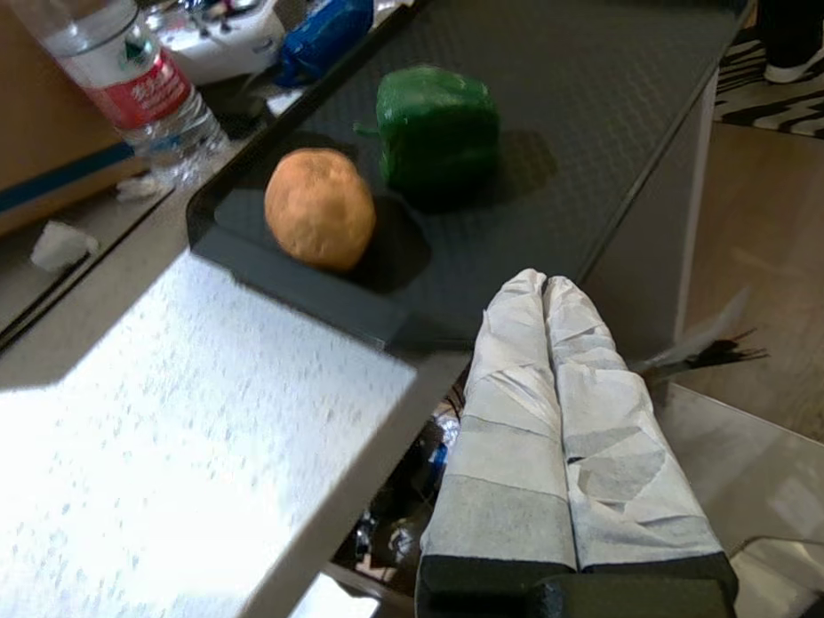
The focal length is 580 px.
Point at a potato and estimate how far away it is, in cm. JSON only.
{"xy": [318, 196], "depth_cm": 32.3}
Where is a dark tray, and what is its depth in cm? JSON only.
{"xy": [595, 68], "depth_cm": 43.8}
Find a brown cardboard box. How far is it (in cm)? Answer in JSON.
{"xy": [22, 152], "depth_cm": 40.3}
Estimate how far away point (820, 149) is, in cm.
140.5
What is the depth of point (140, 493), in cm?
30.7
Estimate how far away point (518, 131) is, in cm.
41.2
